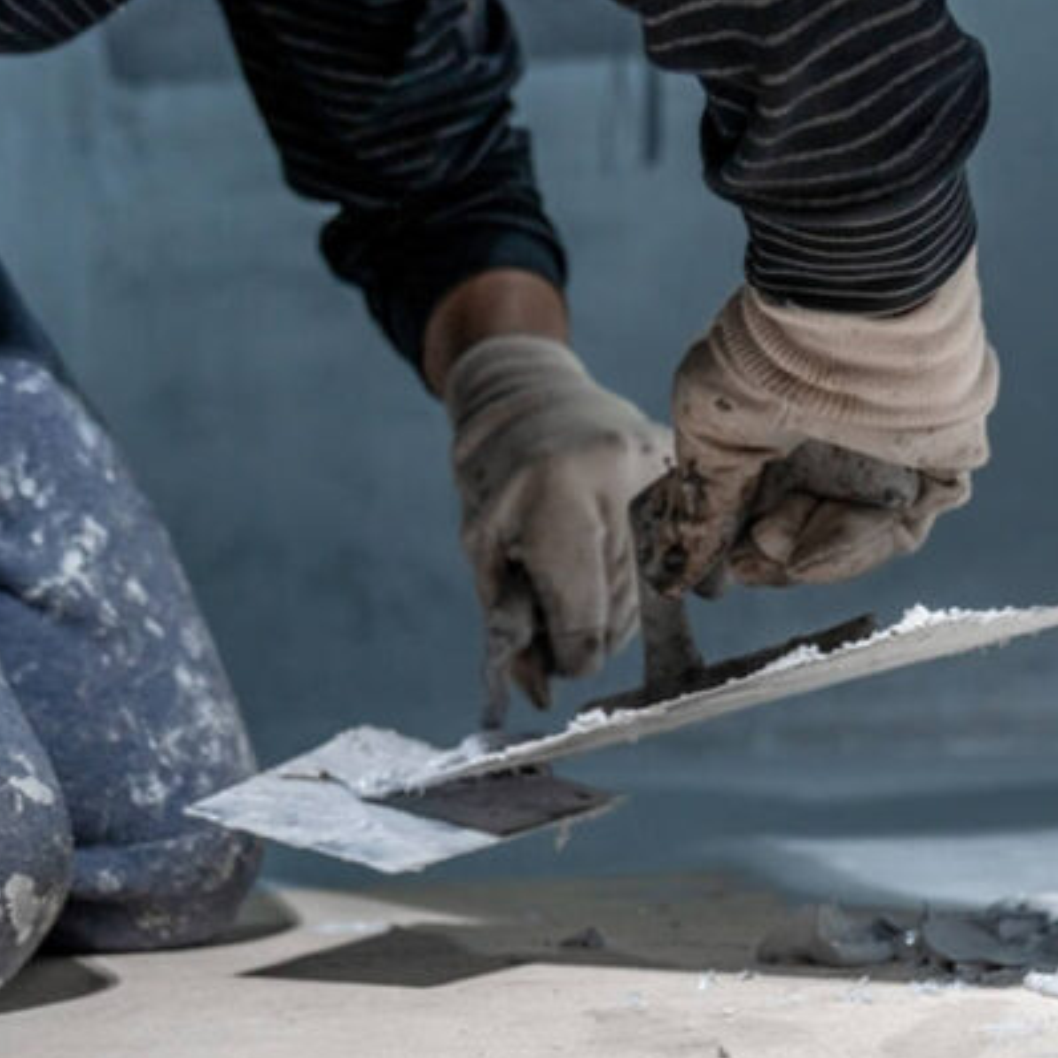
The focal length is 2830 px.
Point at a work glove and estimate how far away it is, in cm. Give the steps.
Pixel: (546, 509)
Edges: (535, 338), (543, 705)
Apparent span = sqrt((543 - 535)^2 + (705 - 338)^2) = 367 px
True span ≈ 17.4 cm
Depth = focal length * true span / apparent span = 2830 * 17.4 / 367 = 134.2 cm
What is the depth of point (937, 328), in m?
1.095
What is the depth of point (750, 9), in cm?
99.4
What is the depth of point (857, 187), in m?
1.026
